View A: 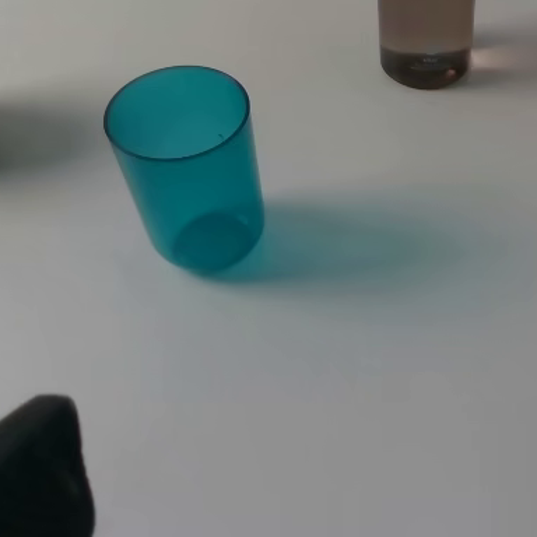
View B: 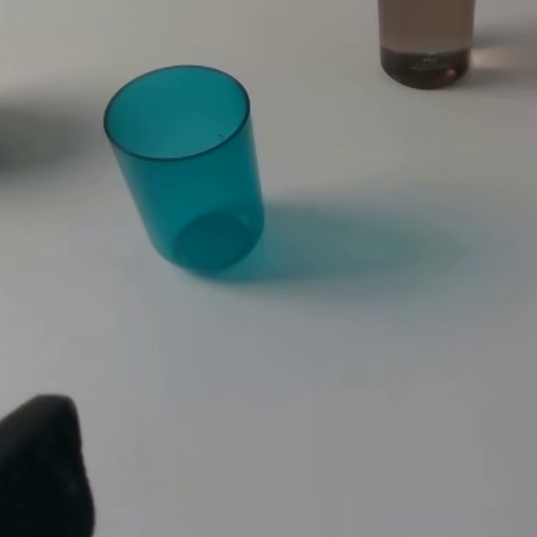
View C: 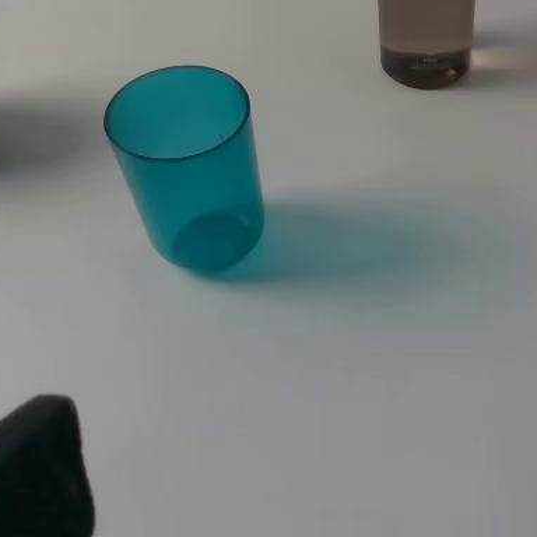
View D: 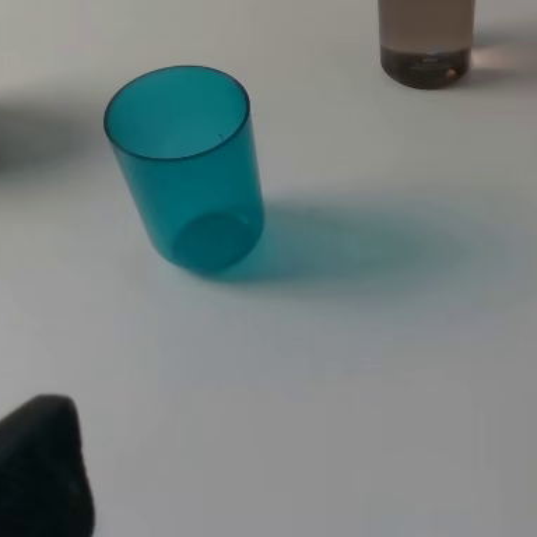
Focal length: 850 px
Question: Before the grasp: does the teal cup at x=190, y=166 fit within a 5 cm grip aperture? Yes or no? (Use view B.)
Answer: no

